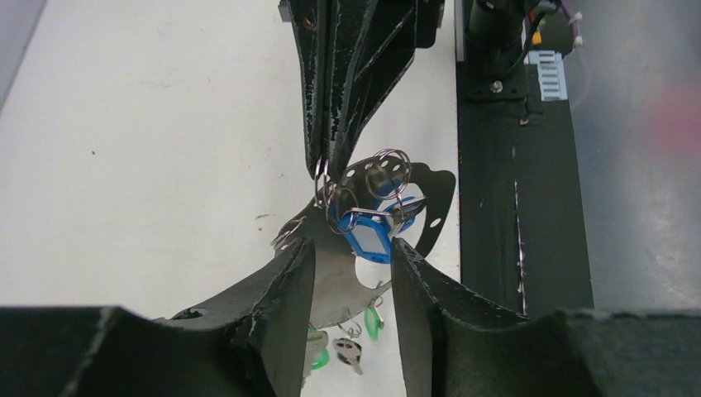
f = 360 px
### the depth at the spot at (157, 224)?
about 45 cm

### The spot at (54, 220) is how far from the camera?
about 48 cm

### Can you tell me whether the spot at (322, 60) or the spot at (364, 356) is closer to the camera?
the spot at (322, 60)

### depth from camera for the spot at (422, 142)
about 43 cm

### Check whether the distance from the camera to the spot at (573, 234) exceeds 19 cm. Write 1 for yes and 0 for no.
1

### Taking depth into account, what's the distance between the spot at (364, 356) and the spot at (54, 220)?
about 45 cm

### Is the camera more than 50 cm away from the spot at (674, 294)? Write 1 for yes and 0 for no.
0

